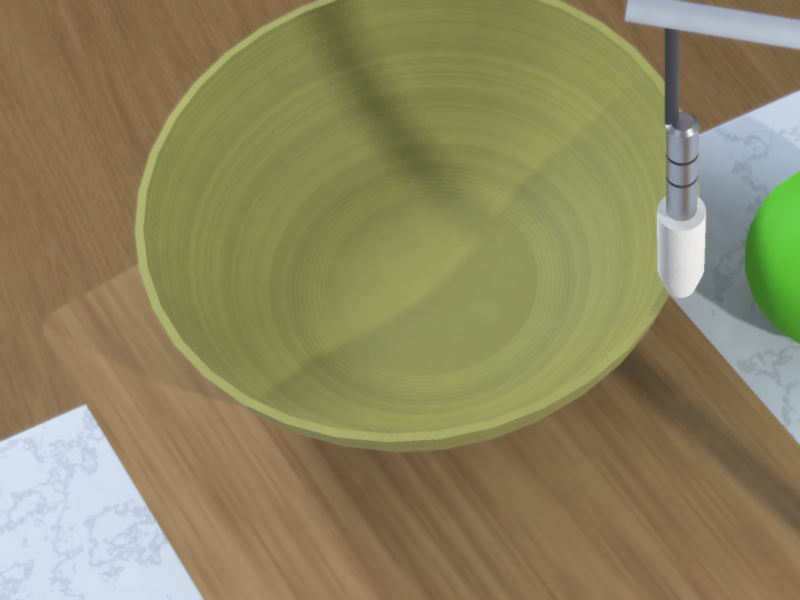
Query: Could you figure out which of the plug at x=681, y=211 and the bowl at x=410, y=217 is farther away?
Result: The bowl.
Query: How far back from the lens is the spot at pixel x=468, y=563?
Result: 624 millimeters.
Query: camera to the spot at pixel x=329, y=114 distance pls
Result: 704 millimeters.
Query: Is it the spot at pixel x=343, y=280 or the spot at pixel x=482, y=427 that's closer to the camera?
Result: The spot at pixel x=482, y=427.
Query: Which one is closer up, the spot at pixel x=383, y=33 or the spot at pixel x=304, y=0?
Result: The spot at pixel x=383, y=33.
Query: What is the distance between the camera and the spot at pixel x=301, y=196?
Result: 700 millimeters.
